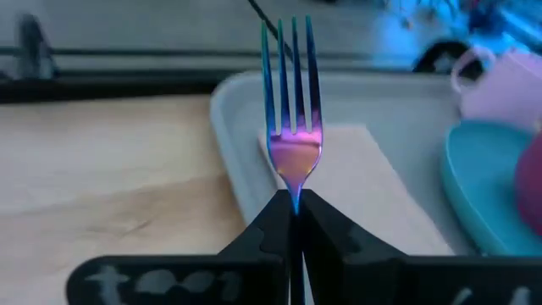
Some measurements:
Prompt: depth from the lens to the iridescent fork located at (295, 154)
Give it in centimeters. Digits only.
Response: 10.4

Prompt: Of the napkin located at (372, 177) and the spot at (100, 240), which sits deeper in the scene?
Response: napkin located at (372, 177)

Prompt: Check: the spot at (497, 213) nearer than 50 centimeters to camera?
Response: yes

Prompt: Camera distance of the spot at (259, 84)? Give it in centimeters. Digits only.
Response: 27.7

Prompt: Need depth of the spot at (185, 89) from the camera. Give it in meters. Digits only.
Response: 0.263

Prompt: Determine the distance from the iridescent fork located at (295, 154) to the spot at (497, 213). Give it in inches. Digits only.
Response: 10.6

